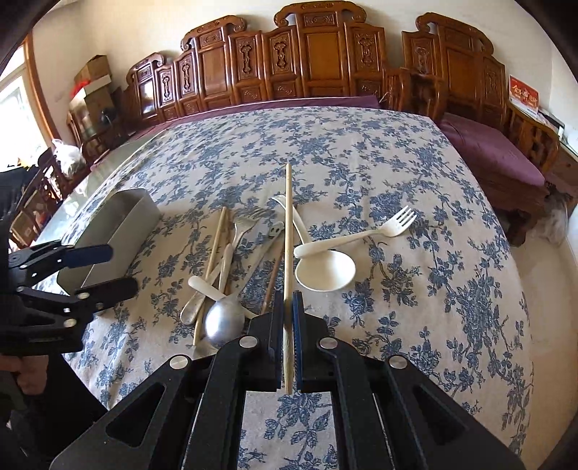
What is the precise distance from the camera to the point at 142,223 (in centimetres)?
28.7

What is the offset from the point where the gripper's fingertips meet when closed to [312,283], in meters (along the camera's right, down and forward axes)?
(0.022, 0.001, 0.076)

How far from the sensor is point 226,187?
0.345 meters

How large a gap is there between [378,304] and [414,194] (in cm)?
18.4

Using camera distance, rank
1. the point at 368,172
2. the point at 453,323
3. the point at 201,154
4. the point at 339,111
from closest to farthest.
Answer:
the point at 453,323 < the point at 368,172 < the point at 201,154 < the point at 339,111

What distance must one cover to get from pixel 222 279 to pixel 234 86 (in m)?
1.386

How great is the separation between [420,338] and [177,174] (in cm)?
49.6

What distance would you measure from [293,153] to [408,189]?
215 millimetres

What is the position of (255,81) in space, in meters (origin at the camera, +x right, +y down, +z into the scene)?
(-0.192, -0.981, 1.075)

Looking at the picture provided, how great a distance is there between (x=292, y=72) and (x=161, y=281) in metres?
1.283

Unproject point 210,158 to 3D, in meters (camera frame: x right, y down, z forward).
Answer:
(-0.167, -0.184, 0.435)

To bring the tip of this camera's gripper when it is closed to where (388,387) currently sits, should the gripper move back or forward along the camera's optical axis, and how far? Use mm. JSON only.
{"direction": "back", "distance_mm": 71}

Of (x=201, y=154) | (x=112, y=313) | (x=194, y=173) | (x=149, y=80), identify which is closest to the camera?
(x=112, y=313)

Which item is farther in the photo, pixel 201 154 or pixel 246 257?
pixel 201 154

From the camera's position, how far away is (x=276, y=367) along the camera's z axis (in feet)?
0.234

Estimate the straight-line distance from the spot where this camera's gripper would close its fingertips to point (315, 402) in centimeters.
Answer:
9.3

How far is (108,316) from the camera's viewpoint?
21.5 centimetres

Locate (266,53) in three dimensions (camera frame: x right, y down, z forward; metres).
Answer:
(-0.125, -1.116, 0.946)

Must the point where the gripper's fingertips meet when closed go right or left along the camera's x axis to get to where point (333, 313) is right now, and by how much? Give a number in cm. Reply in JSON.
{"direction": "right", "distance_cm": 4.1}

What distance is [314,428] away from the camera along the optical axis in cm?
12.8

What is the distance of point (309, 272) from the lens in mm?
216

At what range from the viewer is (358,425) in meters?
0.041

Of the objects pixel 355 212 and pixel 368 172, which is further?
pixel 368 172

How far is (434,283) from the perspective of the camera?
0.625ft

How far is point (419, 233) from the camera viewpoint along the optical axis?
234 millimetres

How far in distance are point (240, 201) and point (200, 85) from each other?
141.8 cm

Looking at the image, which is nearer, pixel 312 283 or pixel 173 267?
pixel 312 283
